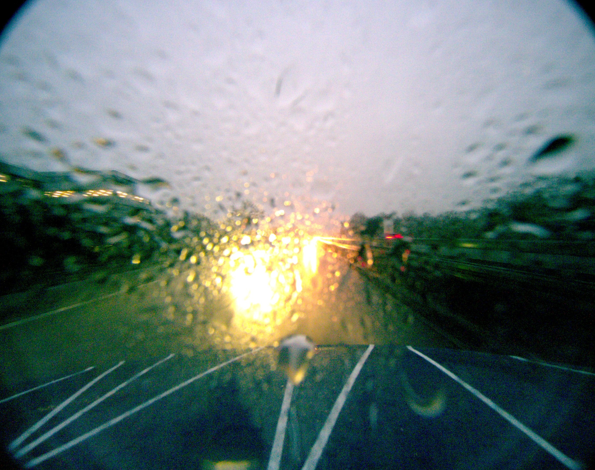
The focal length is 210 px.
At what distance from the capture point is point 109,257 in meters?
34.9

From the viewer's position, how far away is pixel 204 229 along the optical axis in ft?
198

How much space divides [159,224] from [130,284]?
4474cm

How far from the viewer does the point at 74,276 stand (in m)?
15.9

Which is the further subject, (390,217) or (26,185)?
(390,217)

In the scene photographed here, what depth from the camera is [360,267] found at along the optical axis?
10386 millimetres

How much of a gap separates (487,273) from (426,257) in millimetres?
2543

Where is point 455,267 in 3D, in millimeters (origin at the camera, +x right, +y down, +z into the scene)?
(4009, 829, 5318)

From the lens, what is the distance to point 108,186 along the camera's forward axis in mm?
52762

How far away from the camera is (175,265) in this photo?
14410mm

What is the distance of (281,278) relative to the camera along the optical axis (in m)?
8.67

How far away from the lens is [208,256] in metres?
20.6

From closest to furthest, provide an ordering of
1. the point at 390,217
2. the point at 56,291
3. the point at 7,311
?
the point at 7,311, the point at 56,291, the point at 390,217

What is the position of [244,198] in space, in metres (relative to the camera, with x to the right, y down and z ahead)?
(-10.41, -7.21, 42.67)

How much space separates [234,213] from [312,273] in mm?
36667

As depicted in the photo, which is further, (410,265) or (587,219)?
(587,219)

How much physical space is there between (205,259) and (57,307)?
39.9ft

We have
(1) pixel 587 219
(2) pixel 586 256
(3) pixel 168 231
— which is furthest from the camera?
(3) pixel 168 231

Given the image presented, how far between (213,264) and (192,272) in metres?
2.76

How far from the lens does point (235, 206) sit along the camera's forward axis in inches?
1729

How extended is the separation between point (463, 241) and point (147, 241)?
50.9m

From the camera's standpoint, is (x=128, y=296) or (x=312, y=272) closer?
(x=128, y=296)

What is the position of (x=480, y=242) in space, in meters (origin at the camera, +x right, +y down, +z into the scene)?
(23.57, 0.92, 26.99)
